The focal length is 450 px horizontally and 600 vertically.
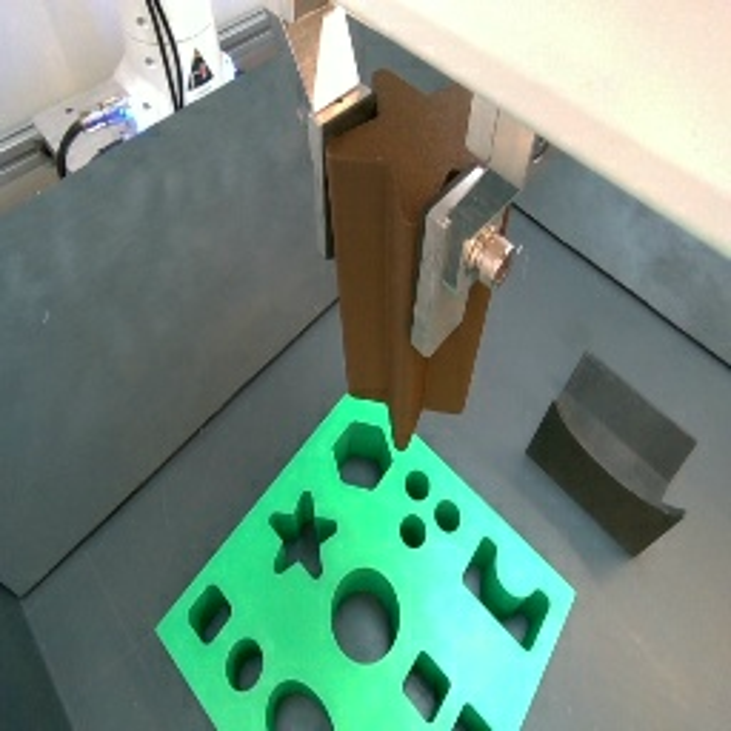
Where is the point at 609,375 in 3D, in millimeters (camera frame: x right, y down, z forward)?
(265, 5, 465)

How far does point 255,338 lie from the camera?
48.0 centimetres

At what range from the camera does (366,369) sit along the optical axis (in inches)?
7.40

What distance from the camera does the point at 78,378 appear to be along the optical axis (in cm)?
38.8

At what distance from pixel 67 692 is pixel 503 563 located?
1.165 feet

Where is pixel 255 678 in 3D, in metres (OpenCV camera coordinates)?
(-0.080, 0.183, 0.351)

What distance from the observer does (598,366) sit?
18.48 inches

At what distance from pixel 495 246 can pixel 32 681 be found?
410 mm

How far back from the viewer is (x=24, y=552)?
0.373 meters

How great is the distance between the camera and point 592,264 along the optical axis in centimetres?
58.5

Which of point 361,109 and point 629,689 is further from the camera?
point 629,689

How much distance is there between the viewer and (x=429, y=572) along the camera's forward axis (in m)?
0.352

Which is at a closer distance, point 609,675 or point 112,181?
point 609,675

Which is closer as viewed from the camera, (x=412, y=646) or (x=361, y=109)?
(x=361, y=109)

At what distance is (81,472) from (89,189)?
0.611 feet

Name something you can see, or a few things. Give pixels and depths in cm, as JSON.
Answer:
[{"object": "green block", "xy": [286, 615], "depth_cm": 33.5}]

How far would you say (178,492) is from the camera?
1.401 feet

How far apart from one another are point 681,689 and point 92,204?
0.583 meters
